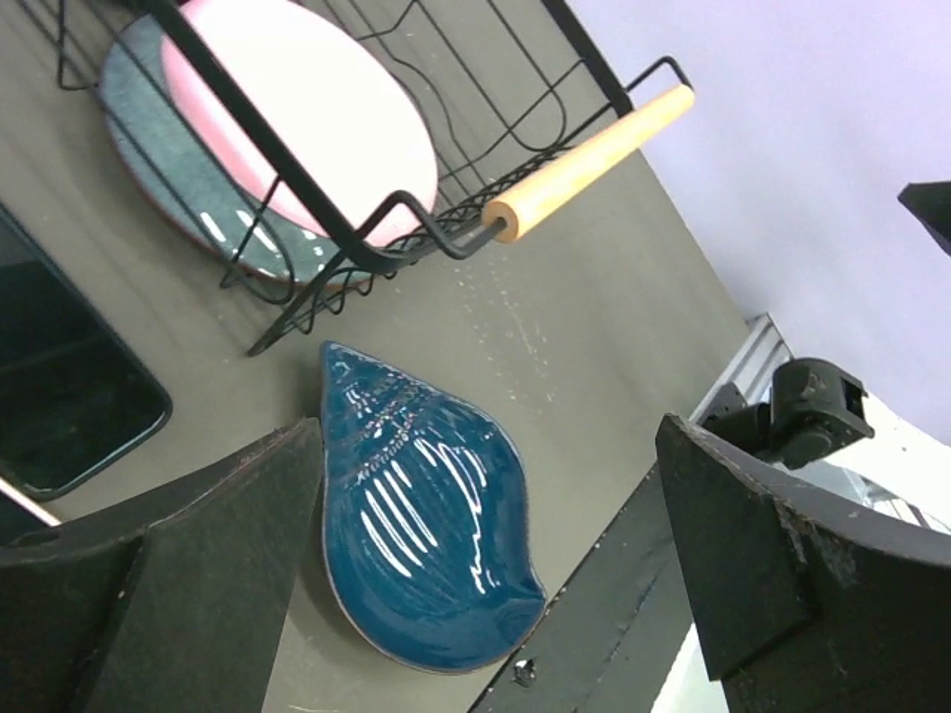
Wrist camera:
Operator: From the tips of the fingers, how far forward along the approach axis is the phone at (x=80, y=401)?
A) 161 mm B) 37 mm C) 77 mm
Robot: C
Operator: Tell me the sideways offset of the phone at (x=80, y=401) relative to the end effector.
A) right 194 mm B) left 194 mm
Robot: B
